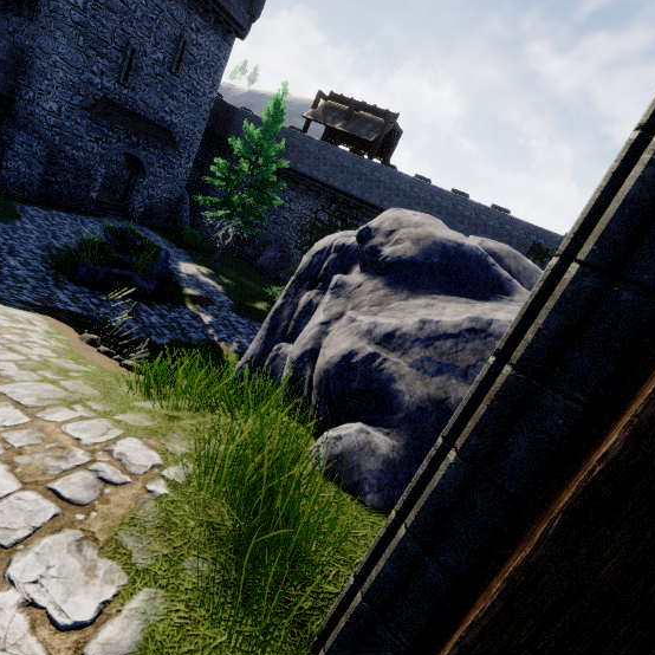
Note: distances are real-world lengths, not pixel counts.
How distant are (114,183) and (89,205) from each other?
7.13 meters

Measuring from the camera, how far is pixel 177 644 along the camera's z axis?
1.46 metres

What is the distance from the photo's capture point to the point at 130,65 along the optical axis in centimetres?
2043

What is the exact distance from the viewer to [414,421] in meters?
3.07

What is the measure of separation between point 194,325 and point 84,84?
51.7 feet

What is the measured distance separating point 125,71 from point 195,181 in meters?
11.4

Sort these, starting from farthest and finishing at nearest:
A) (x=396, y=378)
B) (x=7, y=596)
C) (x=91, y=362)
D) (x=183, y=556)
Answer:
(x=91, y=362)
(x=396, y=378)
(x=183, y=556)
(x=7, y=596)

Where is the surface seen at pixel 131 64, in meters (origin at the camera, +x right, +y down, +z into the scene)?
(-10.87, -14.65, 20.43)

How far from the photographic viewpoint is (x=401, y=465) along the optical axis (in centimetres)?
289

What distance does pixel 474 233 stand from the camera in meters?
23.0

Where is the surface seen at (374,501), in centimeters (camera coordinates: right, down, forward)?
(33, 122, 269)

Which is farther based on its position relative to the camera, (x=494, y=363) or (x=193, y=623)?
(x=193, y=623)

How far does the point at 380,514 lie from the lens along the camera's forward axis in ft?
8.62

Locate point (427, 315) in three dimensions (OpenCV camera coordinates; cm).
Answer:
(101, -13, 384)

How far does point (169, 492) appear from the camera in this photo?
81.9 inches

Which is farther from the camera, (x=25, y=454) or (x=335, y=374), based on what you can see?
(x=335, y=374)

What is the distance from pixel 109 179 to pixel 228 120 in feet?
34.2

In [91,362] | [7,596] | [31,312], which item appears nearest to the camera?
[7,596]

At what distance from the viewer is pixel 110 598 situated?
1514 mm

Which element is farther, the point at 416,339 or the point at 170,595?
the point at 416,339

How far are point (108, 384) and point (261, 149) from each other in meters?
20.9

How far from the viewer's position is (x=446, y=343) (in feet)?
11.4

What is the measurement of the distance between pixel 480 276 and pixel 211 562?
170 inches
